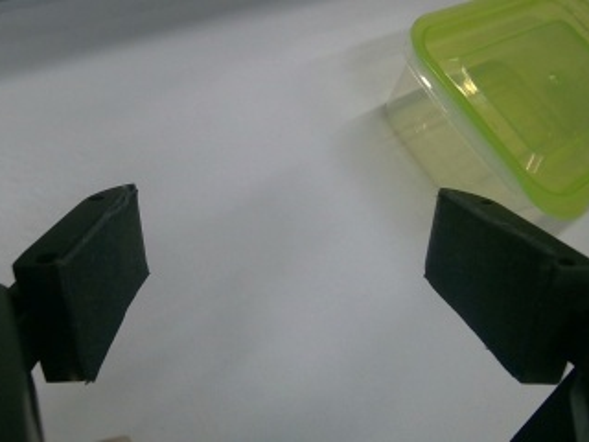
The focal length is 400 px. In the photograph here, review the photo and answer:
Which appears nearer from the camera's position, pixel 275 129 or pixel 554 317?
pixel 554 317

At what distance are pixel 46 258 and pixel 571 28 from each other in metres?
0.293

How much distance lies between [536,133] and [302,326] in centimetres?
14.2

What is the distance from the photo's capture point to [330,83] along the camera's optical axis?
0.229m

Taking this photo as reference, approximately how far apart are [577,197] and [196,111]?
17.6 centimetres

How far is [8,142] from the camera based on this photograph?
0.155 m

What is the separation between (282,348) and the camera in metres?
0.160

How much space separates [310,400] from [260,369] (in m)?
0.023

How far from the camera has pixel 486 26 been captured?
0.216 meters

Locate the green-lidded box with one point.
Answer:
(538,94)

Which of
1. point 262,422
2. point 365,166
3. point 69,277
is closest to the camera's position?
point 69,277

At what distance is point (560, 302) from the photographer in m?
0.076

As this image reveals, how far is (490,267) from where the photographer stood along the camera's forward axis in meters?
0.089

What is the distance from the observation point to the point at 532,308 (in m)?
0.079

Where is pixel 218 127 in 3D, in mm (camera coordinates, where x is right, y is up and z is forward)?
(-37, 45, 192)

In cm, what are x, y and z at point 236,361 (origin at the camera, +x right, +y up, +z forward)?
(-2.2, -5.4, 15.2)

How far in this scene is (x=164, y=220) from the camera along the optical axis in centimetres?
16.4

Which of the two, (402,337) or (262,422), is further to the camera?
(402,337)
